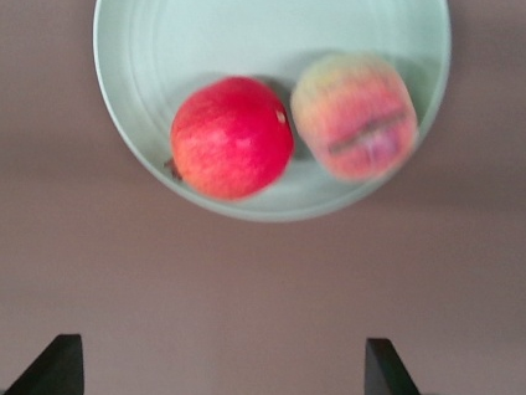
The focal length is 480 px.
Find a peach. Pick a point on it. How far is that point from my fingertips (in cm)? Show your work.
Where the fingertips would meet: pixel (228, 348), depth: about 16.4 cm
Peach: pixel (354, 116), depth: about 27.8 cm
Ahead = object depth - fingertip depth = 27.8 - 16.4 = 11.4 cm
Right of the fingertips: about 6.5 cm
Down from the fingertips: about -9.3 cm
Straight-line distance = sqrt(ahead^2 + right^2 + down^2) = sqrt(11.4^2 + 6.5^2 + (-9.3)^2) = 16.1 cm
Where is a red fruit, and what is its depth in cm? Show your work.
Position in the image: (230, 128)
Edge pixels: (173, 166), (286, 114)
Apparent span = sqrt((286 - 173)^2 + (166 - 114)^2) = 124 px
True span: about 7.9 cm
Distance = focal length * true span / apparent span = 480 * 7.9 / 124 = 30.6 cm
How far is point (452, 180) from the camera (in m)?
0.360
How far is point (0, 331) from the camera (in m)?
0.454
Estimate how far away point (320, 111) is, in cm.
28.0
